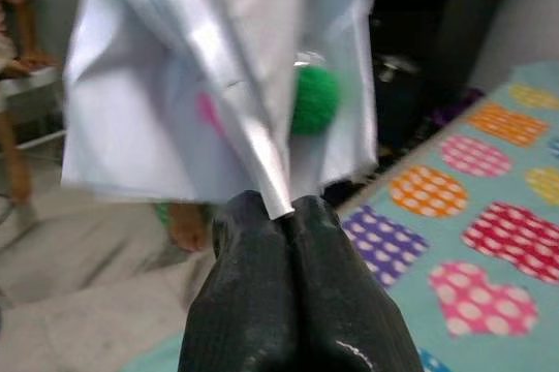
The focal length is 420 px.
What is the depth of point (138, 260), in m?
1.110
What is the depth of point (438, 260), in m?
0.565
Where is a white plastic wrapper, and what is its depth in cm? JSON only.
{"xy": [226, 44], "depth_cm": 9.0}
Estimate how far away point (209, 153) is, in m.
0.118
